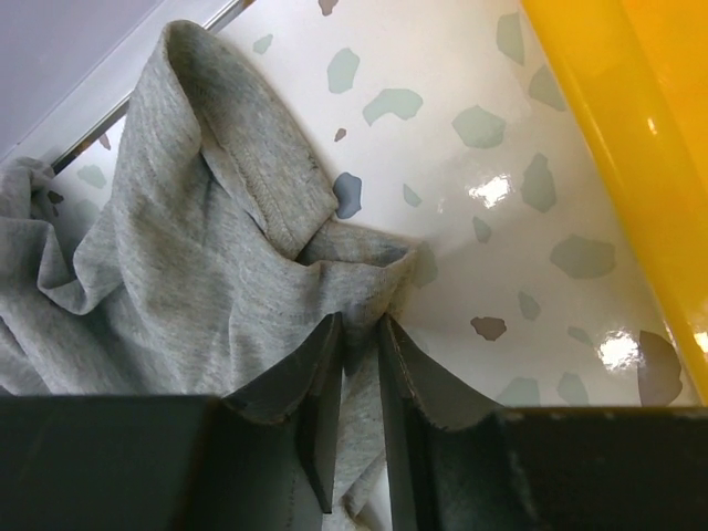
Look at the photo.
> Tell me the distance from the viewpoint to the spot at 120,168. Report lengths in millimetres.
145
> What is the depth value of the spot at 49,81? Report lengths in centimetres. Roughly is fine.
19
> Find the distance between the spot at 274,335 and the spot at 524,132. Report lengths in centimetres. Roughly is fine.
11
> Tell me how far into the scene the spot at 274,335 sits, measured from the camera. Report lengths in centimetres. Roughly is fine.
16
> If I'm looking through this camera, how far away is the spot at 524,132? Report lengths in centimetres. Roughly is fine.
13
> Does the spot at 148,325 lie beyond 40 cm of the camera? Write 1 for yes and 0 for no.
0
